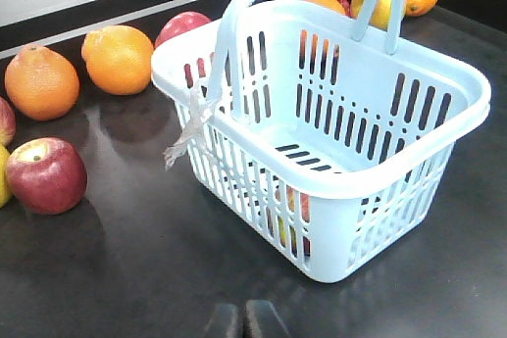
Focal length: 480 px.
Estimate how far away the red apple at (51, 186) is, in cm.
51.7
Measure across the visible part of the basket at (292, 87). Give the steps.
Real span ≈ 27.6 cm
Edges: (212, 22), (431, 200)
Span in the image = √((431 - 212)² + (200 - 22)²) = 282 px
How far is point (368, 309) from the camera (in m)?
0.424
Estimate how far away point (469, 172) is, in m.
0.536
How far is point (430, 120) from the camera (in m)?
0.442
